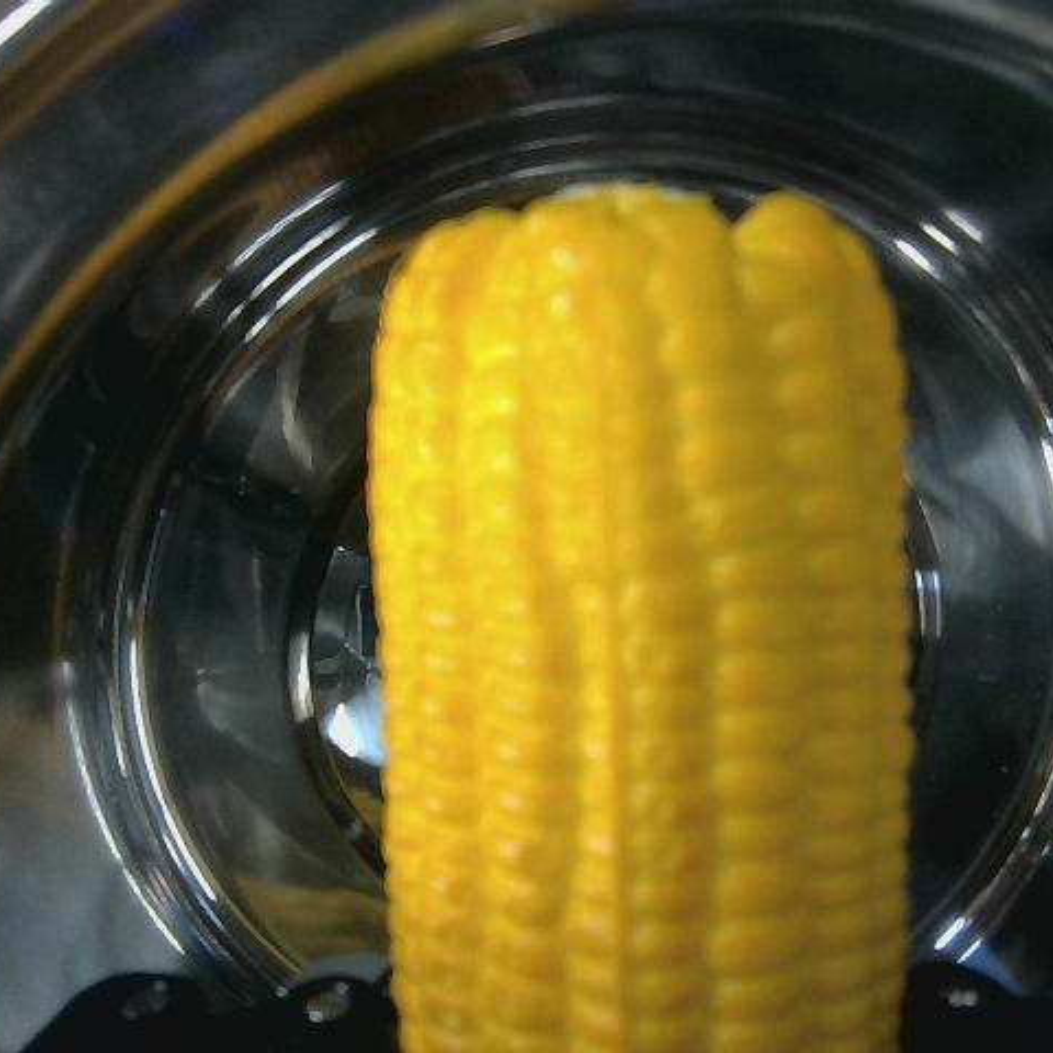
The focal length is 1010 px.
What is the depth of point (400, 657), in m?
0.104
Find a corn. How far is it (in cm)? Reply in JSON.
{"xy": [635, 417], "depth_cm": 9.1}
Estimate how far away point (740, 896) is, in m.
0.094
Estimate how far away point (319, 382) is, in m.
0.189
